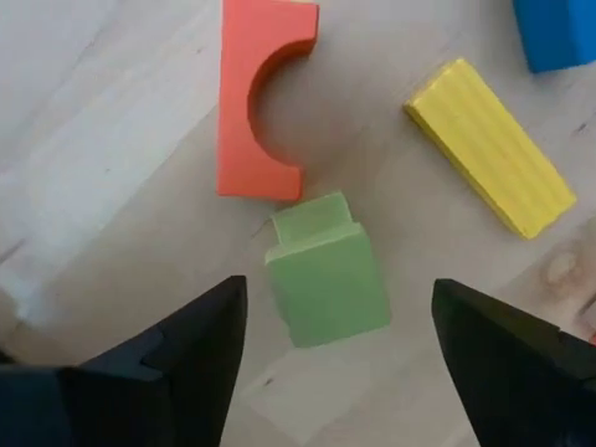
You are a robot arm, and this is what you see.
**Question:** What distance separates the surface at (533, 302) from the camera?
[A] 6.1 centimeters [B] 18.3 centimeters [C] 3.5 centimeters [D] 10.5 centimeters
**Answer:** B

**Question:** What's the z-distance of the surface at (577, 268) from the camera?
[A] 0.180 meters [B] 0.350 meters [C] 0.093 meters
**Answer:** A

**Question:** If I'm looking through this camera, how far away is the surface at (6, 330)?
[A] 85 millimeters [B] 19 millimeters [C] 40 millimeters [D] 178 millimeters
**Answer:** D

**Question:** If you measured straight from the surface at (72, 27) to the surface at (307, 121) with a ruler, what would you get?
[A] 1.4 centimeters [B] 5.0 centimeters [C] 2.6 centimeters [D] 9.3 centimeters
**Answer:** D

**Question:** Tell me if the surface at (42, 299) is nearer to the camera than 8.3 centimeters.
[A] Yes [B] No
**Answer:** B

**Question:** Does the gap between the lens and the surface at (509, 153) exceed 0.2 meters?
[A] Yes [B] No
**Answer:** B

